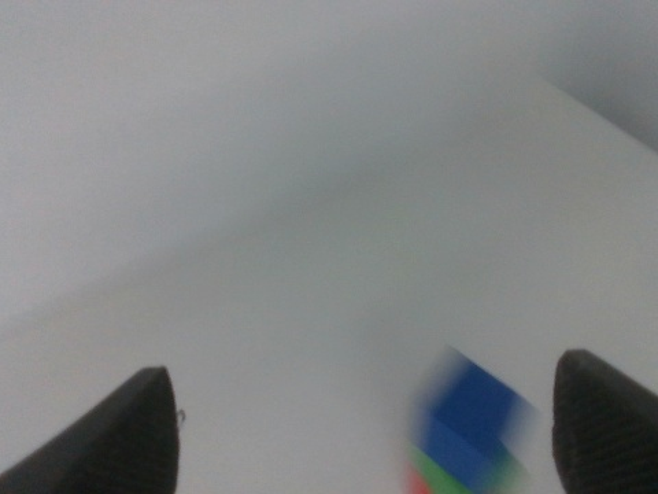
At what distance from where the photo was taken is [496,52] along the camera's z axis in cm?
77.9

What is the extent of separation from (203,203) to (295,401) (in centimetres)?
22.2

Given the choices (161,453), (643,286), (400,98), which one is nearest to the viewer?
(161,453)

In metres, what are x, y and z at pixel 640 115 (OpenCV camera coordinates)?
(0.457, -0.192, 0.900)

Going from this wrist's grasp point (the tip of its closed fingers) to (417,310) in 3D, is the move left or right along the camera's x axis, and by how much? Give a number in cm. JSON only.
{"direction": "right", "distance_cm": 8.4}

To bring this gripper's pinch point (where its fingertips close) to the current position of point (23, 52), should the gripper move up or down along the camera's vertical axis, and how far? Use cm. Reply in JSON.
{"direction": "up", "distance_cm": 17.2}

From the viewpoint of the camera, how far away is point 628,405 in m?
0.092

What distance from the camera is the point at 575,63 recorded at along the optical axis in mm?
909

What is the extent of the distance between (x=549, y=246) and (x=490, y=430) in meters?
0.378

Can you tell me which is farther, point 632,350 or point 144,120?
point 632,350

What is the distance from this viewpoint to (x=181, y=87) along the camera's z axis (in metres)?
0.549

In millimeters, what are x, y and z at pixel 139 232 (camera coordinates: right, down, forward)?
(-186, -14, 619)

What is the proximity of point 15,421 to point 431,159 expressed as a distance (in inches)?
21.70

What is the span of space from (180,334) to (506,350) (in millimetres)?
324

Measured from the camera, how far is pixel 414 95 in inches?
28.88

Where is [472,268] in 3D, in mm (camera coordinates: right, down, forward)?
(159, 24, 683)

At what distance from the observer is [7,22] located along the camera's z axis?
0.442 meters

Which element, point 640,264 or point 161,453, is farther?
point 640,264

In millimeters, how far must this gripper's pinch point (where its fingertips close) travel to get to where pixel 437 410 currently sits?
282

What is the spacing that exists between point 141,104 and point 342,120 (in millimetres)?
229

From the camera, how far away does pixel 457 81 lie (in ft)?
2.523

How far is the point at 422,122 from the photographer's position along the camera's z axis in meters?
0.779

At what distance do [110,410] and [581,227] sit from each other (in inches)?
27.91

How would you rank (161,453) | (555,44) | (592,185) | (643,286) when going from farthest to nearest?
(555,44), (592,185), (643,286), (161,453)

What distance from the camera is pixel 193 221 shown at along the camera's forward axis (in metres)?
0.653

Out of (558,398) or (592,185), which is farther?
(592,185)

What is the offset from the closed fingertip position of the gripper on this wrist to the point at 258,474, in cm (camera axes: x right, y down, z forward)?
(-6.7, 16.0, 40.8)
